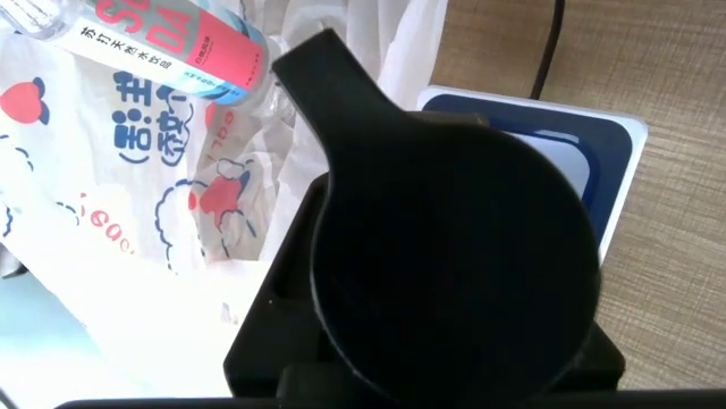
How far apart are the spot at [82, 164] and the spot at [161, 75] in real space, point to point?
4.2 inches

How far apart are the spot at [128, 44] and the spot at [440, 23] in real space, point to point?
6.0 inches

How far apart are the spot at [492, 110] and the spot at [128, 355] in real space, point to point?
9.3 inches

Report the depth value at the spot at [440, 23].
7.3 inches

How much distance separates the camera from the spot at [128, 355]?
8.4 inches

